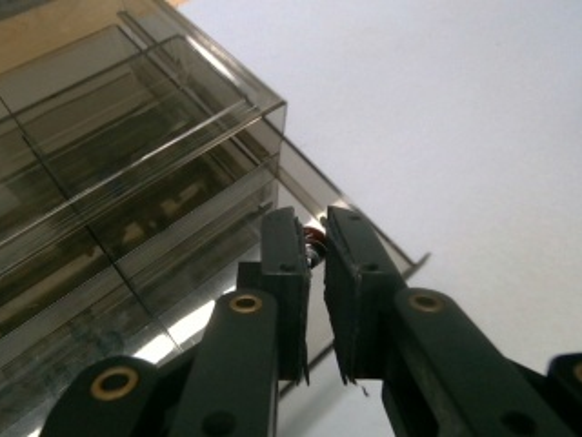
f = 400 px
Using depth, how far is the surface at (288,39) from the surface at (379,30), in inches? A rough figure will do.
Around 3 inches
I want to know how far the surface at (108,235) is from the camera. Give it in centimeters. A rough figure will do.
Around 22 centimeters
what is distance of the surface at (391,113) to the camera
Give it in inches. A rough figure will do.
Around 11 inches
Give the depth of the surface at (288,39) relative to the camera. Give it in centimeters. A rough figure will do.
Around 32 centimeters
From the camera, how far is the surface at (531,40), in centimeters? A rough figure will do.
Around 34 centimeters
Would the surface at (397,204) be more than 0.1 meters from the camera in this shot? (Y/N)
Y
